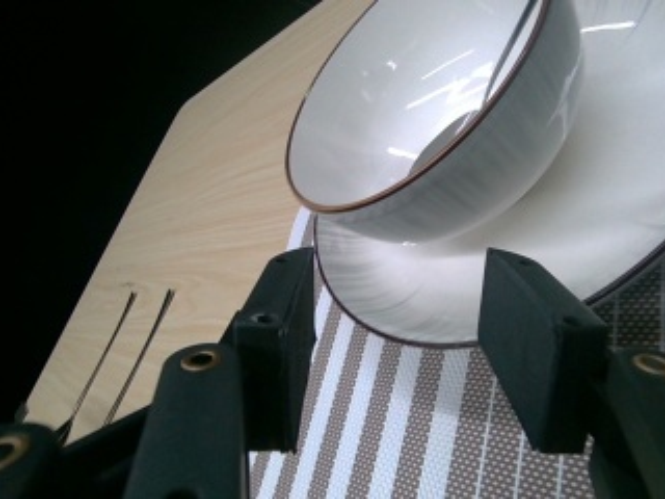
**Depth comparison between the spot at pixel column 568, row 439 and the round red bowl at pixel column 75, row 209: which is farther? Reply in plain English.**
There isn't a round red bowl in this view.

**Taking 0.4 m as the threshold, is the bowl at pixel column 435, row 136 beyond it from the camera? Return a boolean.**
false

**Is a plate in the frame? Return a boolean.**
true

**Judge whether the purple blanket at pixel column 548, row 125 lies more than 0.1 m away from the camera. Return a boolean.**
I don't see any purple blanket in this image.

